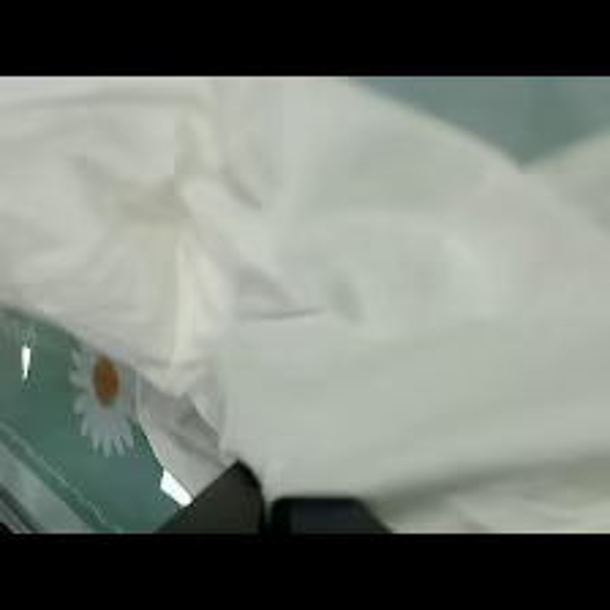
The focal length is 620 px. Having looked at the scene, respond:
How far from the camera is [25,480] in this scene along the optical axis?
2.175 ft

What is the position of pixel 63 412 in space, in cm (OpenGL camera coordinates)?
(-19.2, -7.1, -59.8)

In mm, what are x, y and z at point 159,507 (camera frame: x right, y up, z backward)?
(-85, -136, -503)

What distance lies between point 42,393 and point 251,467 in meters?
0.503

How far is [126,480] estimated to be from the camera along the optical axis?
1.749ft

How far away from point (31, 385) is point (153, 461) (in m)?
0.209

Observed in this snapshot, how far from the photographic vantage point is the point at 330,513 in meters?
0.140

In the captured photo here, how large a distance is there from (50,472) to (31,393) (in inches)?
3.27

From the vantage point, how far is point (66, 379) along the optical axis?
23.23 inches

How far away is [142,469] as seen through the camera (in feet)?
1.687

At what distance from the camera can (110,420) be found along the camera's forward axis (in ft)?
1.781

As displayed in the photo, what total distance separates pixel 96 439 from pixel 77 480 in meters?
0.058

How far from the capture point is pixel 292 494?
156 millimetres

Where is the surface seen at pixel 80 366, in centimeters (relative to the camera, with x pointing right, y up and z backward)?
(-16.8, -2.5, -57.0)

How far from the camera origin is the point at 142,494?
51.7cm

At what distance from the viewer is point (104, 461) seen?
0.554 metres
